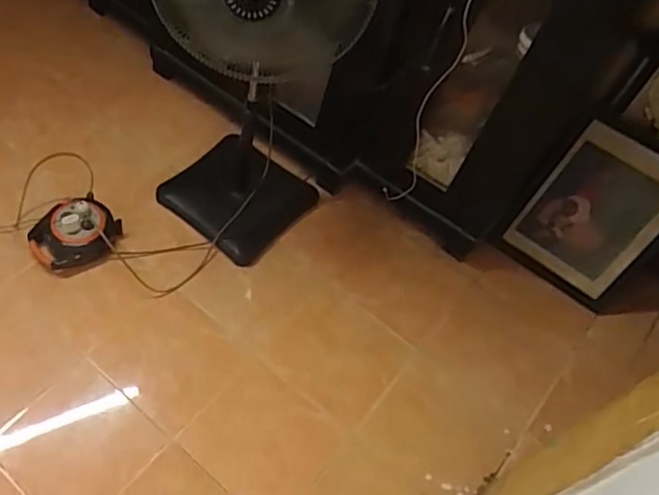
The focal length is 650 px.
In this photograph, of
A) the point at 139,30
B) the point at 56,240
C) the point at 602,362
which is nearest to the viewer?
the point at 56,240

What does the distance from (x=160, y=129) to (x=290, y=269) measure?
59.3 centimetres

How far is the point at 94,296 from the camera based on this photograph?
159.6 cm

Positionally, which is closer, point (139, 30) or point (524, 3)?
point (524, 3)

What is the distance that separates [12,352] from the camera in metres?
1.447

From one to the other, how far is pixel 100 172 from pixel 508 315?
1.199m

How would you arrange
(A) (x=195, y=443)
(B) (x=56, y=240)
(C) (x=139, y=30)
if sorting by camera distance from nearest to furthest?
(A) (x=195, y=443) → (B) (x=56, y=240) → (C) (x=139, y=30)

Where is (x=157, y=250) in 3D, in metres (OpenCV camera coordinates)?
(-0.468, 0.008, 1.698)

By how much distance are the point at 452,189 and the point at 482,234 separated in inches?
6.01

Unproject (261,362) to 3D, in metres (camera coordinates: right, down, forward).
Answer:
(-0.170, 0.281, 1.572)

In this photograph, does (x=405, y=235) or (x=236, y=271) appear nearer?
(x=236, y=271)

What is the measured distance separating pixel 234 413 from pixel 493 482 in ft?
1.943

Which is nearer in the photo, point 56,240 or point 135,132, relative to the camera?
point 56,240

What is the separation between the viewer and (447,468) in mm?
1529

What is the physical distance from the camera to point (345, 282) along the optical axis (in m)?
1.789

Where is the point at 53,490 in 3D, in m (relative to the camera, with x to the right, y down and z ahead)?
(-0.597, 0.529, 1.317)

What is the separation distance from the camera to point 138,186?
5.958ft

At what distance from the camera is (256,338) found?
1.627 m

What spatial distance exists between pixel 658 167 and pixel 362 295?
789 mm

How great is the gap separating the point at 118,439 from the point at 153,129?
36.73 inches

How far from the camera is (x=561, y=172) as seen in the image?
71.48 inches

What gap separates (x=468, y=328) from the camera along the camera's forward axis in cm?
175.4

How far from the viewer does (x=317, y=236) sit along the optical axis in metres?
1.865
